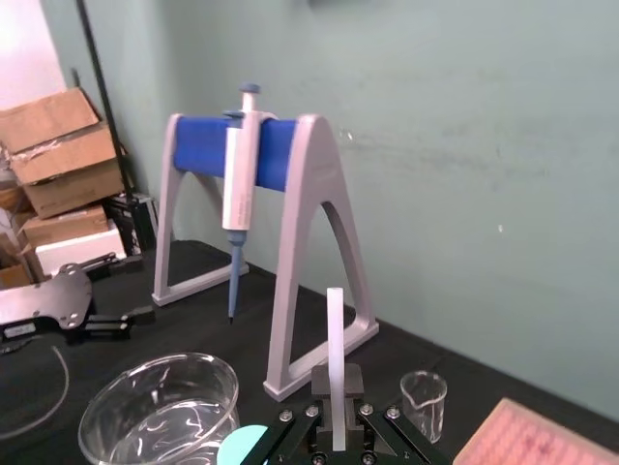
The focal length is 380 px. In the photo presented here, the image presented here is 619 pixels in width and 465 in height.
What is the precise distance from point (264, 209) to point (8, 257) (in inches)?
66.82

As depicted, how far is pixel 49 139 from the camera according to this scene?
150.9cm

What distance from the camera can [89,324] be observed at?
35.0 centimetres

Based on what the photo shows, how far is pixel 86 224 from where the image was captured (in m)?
1.565

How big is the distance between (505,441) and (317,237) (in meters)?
0.702

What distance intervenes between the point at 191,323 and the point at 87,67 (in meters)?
1.859

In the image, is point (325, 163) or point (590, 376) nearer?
point (325, 163)

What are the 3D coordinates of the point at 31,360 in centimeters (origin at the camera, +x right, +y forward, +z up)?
(-35.9, 48.0, -15.5)

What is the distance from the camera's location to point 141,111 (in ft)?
4.874

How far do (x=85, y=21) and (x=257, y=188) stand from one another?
57.6 cm

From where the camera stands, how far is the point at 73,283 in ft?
1.225

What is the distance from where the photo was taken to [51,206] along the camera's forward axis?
61.83 inches

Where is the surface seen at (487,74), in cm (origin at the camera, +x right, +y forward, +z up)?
(26.1, 56.6, 24.6)

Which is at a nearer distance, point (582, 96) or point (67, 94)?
point (582, 96)

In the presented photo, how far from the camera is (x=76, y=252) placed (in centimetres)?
154.2

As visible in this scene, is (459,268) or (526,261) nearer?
(526,261)

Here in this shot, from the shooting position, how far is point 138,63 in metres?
1.379

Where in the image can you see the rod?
(337, 339)
